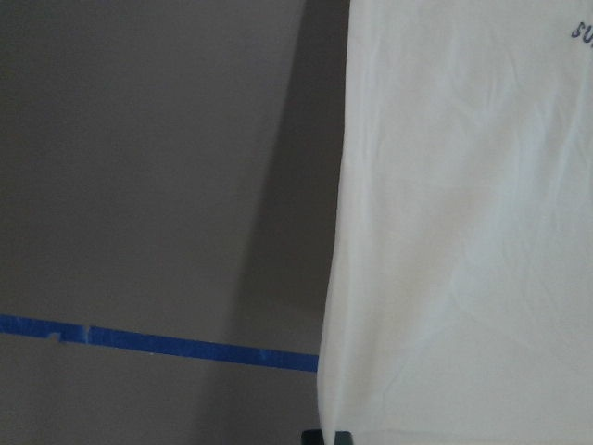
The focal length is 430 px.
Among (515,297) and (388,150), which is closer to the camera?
(388,150)

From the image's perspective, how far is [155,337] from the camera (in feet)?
0.789

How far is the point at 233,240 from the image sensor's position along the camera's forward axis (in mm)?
241

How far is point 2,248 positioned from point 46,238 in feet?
0.078

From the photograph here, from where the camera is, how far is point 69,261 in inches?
9.20

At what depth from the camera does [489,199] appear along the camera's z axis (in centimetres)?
24.6

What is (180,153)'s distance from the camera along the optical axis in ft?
0.773

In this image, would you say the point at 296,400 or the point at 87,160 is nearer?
the point at 87,160

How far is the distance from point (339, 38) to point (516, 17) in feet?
0.349

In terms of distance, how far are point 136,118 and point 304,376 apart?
0.566 ft

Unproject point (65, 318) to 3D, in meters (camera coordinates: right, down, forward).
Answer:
(-0.127, 0.051, 0.236)

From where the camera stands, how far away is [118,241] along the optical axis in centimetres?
23.5

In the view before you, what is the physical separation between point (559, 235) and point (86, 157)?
0.280 metres

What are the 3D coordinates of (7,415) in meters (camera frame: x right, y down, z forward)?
(-0.159, 0.105, 0.236)

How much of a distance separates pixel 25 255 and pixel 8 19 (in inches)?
4.88

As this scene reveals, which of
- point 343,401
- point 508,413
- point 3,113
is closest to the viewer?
point 343,401

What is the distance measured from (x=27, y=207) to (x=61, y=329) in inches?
2.71

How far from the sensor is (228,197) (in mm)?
240

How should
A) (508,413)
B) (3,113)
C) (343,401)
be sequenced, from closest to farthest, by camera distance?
(343,401)
(3,113)
(508,413)

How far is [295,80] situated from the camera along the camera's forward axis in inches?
9.29

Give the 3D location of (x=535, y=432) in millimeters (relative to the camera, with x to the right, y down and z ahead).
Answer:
(145, 126, 261)

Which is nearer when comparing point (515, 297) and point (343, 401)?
point (343, 401)

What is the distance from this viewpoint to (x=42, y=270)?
23.3 centimetres
